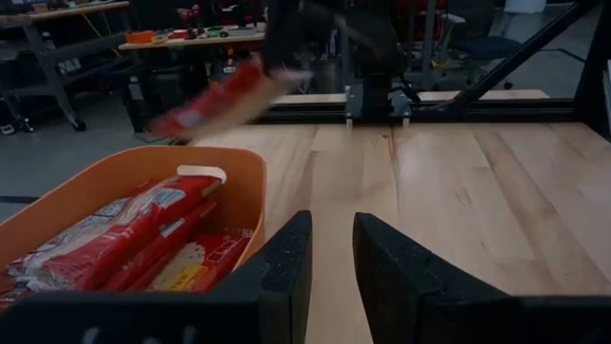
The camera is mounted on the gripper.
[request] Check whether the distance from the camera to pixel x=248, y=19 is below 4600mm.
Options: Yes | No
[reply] Yes
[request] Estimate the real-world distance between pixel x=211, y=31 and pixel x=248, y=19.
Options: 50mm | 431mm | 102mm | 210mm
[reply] 431mm
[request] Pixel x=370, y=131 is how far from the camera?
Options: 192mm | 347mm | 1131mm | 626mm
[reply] 626mm
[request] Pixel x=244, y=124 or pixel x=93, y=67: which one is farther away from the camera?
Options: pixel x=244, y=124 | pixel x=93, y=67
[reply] pixel x=93, y=67
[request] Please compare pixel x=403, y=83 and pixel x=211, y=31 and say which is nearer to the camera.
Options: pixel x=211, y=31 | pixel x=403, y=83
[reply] pixel x=403, y=83
